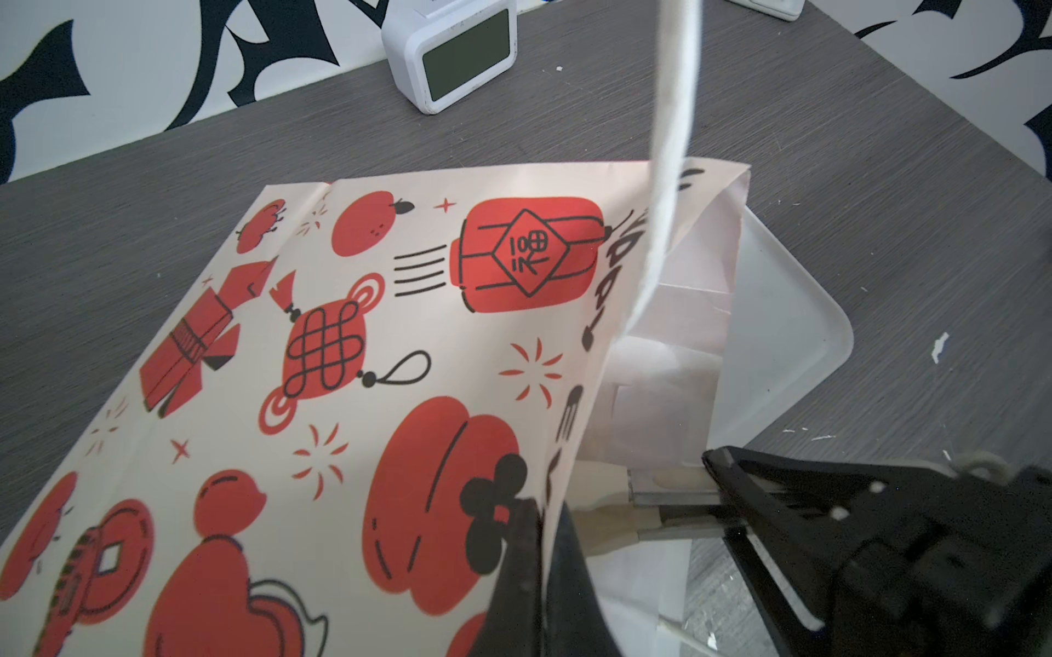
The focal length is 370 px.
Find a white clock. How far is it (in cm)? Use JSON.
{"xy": [451, 46], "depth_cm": 35.0}
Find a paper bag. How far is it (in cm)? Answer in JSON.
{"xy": [348, 407], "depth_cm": 16.1}
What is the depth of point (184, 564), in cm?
15.2
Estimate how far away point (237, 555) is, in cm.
14.8
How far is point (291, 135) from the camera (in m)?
0.37
